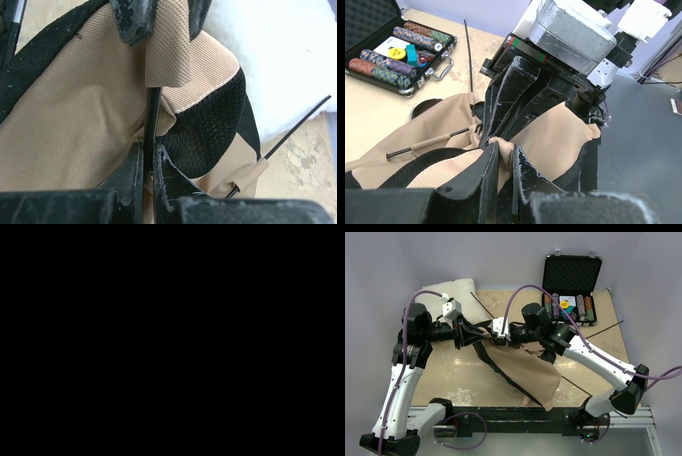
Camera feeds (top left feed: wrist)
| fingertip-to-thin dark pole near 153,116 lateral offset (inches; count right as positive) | 0.1 |
